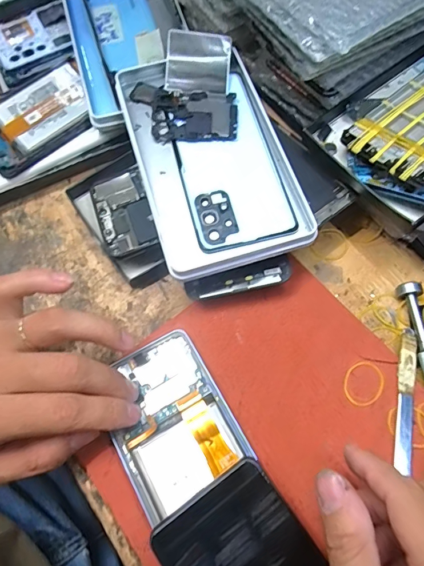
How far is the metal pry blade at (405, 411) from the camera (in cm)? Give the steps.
Edge pixels: (408, 328), (402, 474)
Physical size ≈ 9.6 cm
Apparent size = √((408 − 402)² + (474 − 328)²) = 146 px
Focal length ≈ 400 px
Distance from the camera = focal length × physical size / apparent size = 400 × 9.6 / 146 = 26.3 cm
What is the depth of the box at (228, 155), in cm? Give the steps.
Edge pixels: (174, 29), (246, 266)
Physical size ≈ 17.8 cm
Apparent size = √((246 − 174)² + (266 − 29)²) = 248 px
Distance from the camera = focal length × physical size / apparent size = 400 × 17.8 / 248 = 28.7 cm
